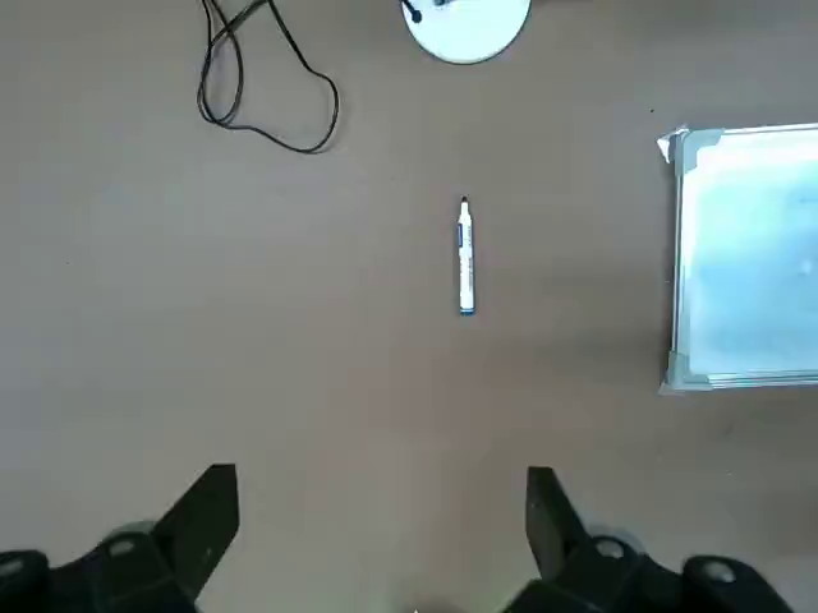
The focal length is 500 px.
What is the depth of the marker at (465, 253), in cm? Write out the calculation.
Actual span ≈ 13.6 cm
Endpoints: (463, 197), (468, 314)
Apparent span = sqrt((468 - 463)^2 + (314 - 197)^2) = 117 px
Depth = focal length * actual span / apparent span = 500 * 13.6 / 117 = 58.1 cm
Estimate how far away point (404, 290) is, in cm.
59.3
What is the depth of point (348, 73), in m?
0.557
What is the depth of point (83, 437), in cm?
64.7
